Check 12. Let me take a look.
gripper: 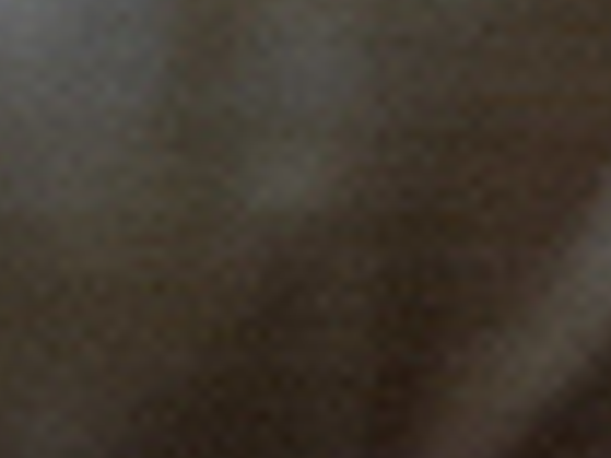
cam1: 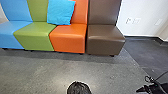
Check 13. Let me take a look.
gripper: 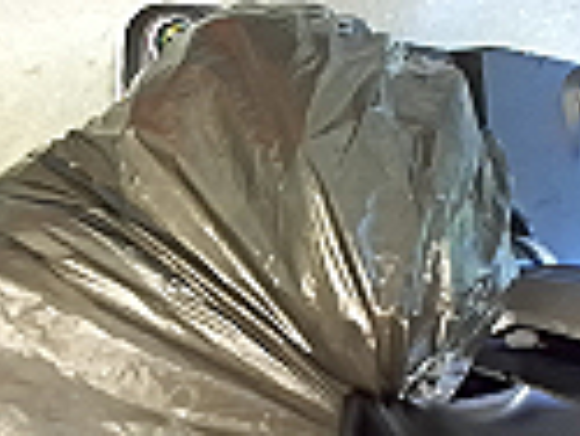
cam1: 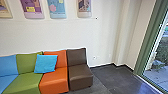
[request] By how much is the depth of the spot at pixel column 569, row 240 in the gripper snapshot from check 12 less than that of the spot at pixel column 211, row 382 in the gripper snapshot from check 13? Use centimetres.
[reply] 4.6 cm.
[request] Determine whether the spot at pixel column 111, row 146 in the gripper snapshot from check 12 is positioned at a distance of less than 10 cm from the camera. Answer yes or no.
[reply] Yes.
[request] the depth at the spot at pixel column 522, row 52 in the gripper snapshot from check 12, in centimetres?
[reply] ~7.8 cm.
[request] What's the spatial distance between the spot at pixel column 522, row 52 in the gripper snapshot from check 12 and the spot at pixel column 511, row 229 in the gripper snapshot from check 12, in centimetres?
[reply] ~1.3 cm.
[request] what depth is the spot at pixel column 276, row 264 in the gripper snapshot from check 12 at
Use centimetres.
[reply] ~8.2 cm.
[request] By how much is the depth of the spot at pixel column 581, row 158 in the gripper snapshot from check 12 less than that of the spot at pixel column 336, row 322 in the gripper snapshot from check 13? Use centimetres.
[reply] 4.7 cm.
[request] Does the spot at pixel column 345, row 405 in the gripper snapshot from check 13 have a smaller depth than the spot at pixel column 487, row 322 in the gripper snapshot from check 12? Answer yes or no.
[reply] No.
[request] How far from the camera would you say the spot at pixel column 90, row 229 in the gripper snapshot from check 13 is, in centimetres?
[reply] ~14.9 cm.
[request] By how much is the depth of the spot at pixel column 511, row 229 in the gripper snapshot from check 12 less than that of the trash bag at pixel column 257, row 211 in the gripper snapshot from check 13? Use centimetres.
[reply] 5.4 cm.
